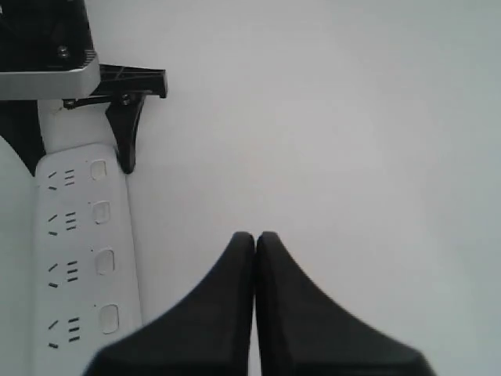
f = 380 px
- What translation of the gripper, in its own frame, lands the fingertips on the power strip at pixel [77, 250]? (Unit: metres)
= 0.132 left, then 0.087 down, then 0.159 forward
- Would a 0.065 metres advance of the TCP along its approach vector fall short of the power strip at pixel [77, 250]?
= Yes
